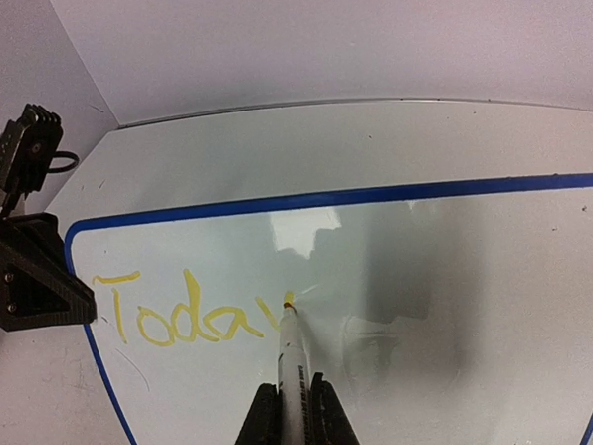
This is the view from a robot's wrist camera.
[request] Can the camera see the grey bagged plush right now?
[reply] no
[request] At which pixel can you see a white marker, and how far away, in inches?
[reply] (x=293, y=358), 4.0 inches
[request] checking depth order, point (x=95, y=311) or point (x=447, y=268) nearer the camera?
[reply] point (x=447, y=268)
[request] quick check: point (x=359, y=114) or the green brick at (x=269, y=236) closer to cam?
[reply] no green brick in this image
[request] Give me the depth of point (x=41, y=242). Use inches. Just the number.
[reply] 7.0
